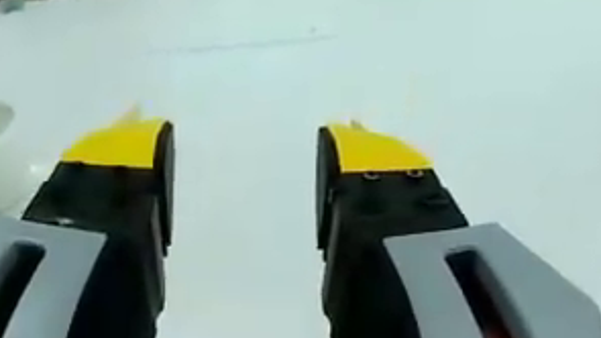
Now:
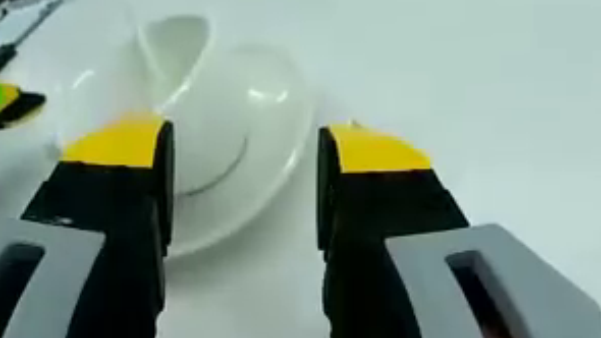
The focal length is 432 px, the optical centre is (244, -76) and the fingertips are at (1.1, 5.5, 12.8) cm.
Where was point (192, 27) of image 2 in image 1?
[2, 113]
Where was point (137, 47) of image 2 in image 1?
out of view
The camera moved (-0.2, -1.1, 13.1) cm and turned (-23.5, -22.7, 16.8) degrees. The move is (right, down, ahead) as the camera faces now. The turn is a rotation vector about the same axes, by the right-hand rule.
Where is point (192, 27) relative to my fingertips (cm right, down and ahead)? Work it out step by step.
Same point in image 1: (2, 113)
Lens distortion: too large to triangulate
Estimated depth ≈ 20.8 cm
Right of the camera ≈ -2.6 cm
Down from the camera ≈ 5.1 cm
From the fingertips = (right, down, depth) − fingertips = (-2.6, 5.1, 20.8) − (1.1, 5.5, 12.8) = (-3.7, -0.4, 8.0) cm
If I closed now, would that point be between the fingertips? no
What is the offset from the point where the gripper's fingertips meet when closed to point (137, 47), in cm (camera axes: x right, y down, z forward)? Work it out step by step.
Same point in image 1: out of view, so can't triangulate
Estimated depth ≈ 23.0 cm
Right of the camera ≈ -6.0 cm
Down from the camera ≈ 6.9 cm
From the fingertips = (right, down, depth) − fingertips = (-6.0, 6.9, 23.0) − (1.1, 5.5, 12.8) = (-7.1, 1.4, 10.2) cm
If I closed now, would that point be between the fingertips? no
